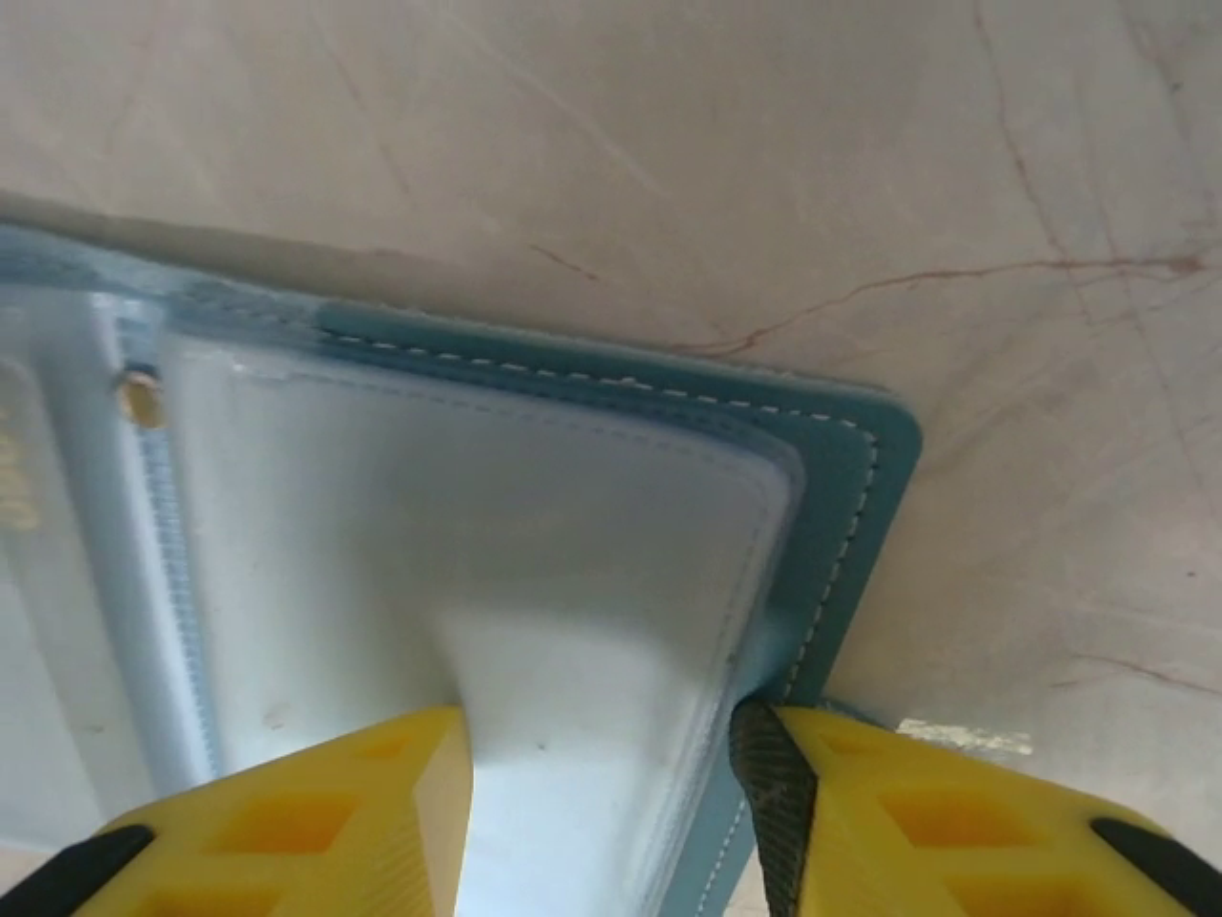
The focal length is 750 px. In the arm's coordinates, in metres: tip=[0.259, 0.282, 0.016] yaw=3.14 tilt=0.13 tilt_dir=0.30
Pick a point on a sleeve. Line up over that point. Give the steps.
Sleeve: pixel (554, 574)
Where the gripper would land: (615, 732)
Error right in the image ≈ -0.007 m
Error up in the image ≈ 0.024 m
Image right, in the arm's axes = (cos(yaw), sin(yaw)) = (cos(3.14), sin(3.14)) = (-1.000, 0.002)
Image up, in the arm's axes = (-sin(yaw), cos(yaw)) = (-0.002, -1.000)
Move = error right * image right + error up * image up = -0.007 * (-1.000, 0.002) + 0.024 * (-0.002, -1.000) = (0.007, -0.024) m
Goal = tip + move = (0.259, 0.282) + (0.007, -0.024) = (0.266, 0.258) m
Length of the move = sqrt(0.007^2 + (-0.024)^2) = 0.025 m
Already lined up (within 0.02 m)? 0.025 >= 0.02, so no
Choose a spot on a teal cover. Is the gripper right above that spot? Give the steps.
Teal cover: pixel (841, 516)
Where the gripper would land: (615, 732)
Error right in the image ≈ 0.023 m
Error up in the image ≈ 0.033 m
Image right, in the arm's axes = (cos(yaw), sin(yaw)) = (cos(3.14), sin(3.14)) = (-1.000, 0.002)
Image up, in the arm's axes = (-sin(yaw), cos(yaw)) = (-0.002, -1.000)
Move = error right * image right + error up * image up = 0.023 * (-1.000, 0.002) + 0.033 * (-0.002, -1.000) = (-0.023, -0.033) m
Goal = tip + move = (0.259, 0.282) + (-0.023, -0.033) = (0.236, 0.249) m
Length of the move = sqrt((-0.023)^2 + (-0.033)^2) = 0.040 m
Lined up (within 0.02 m)? 0.040 >= 0.02, so no
